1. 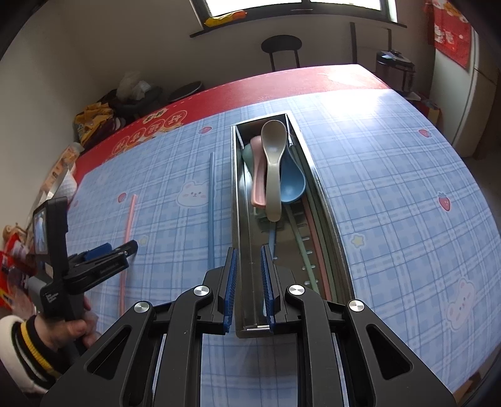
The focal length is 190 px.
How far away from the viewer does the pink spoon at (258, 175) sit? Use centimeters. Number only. 24.3
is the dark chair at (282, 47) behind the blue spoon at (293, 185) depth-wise Yes.
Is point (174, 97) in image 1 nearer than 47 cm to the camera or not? No.
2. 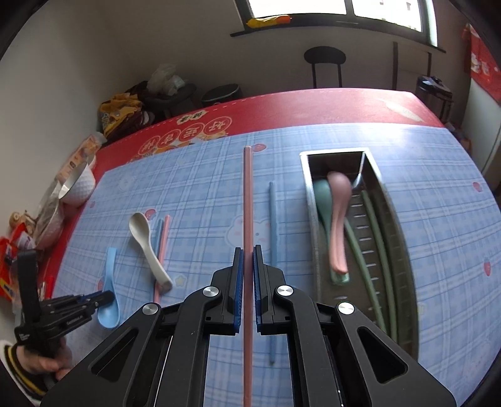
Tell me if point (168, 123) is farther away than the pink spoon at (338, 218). Yes.
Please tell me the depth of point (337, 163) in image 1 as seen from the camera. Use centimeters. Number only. 24.1
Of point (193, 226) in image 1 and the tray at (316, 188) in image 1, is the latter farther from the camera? No.
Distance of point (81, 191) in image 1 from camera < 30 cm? No.
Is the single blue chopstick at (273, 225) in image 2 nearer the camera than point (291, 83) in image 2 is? Yes.
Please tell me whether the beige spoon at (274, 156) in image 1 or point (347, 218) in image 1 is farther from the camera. beige spoon at (274, 156) in image 1
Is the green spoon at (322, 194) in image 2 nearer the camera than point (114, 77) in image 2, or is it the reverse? green spoon at (322, 194) in image 2
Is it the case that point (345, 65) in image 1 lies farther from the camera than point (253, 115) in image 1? Yes.
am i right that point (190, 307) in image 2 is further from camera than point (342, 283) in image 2 No.
